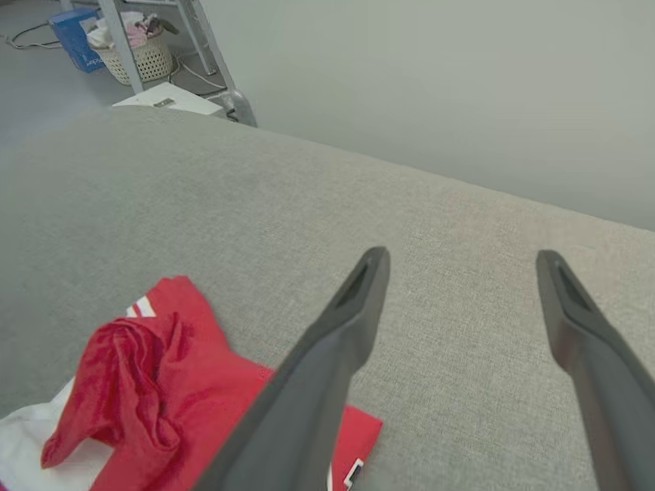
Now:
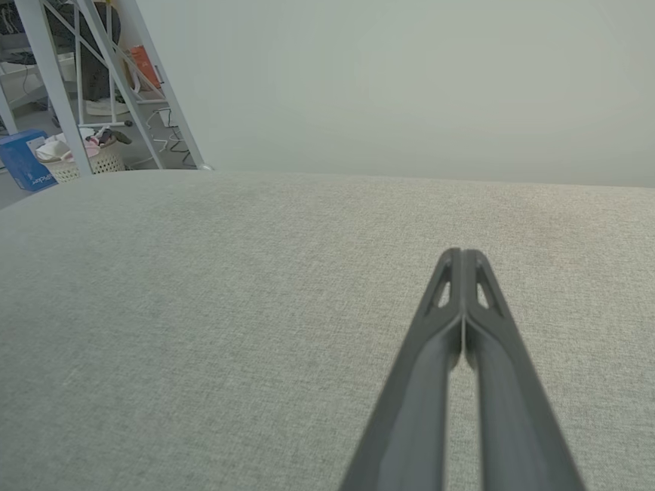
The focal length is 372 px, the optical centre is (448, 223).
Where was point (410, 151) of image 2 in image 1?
[438, 123]
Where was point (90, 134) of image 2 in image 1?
[139, 20]
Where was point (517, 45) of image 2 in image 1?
[577, 33]
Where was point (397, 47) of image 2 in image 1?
[436, 8]
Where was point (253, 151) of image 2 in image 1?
[281, 88]
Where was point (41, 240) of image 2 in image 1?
[55, 204]
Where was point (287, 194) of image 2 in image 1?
[288, 189]
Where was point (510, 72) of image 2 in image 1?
[563, 62]
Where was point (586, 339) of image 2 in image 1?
[528, 474]
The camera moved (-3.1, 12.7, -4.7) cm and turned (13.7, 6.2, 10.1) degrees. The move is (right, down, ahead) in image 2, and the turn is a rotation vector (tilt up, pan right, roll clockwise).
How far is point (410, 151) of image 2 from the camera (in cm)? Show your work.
In image 1: (438, 123)
Lens distortion: small
Corrected for the turn = (438, 123) rotated by (-13.7, -6.2, -10.1) degrees = (389, 220)
Disparity in y = 220 - 151 = 69 px
Pixels from centre = 220 - 223 = -3 px
Depth = (focal length * move down - pixels from centre * move ahead) / disparity = (372 * 12.7 - (-3) * (-4.7)) / 69 = (4724.4 - 14.1) / 69 = 4710.3 / 69 = 68.3 cm
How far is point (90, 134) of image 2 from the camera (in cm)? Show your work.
In image 1: (139, 20)
Lens distortion: too large to triangulate
Estimated depth: about 133.2 cm
